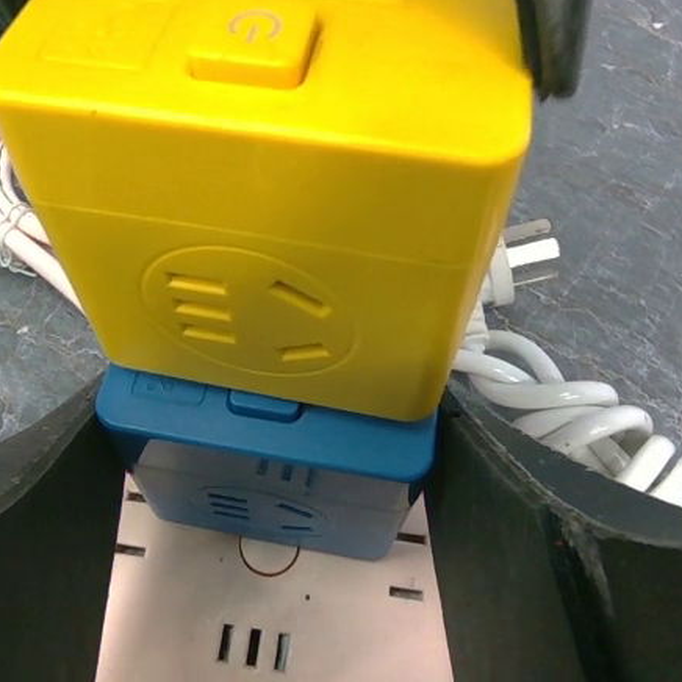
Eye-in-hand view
Out of the white power strip and the yellow cube at x=258, y=88, the one positioned farther from the gripper's fingertips is the yellow cube.
With the blue cube socket as reference, camera depth of the yellow cube at x=258, y=88: closer.
Sliding the blue cube socket over to the white power strip would move it in the image in this vertical direction: down.
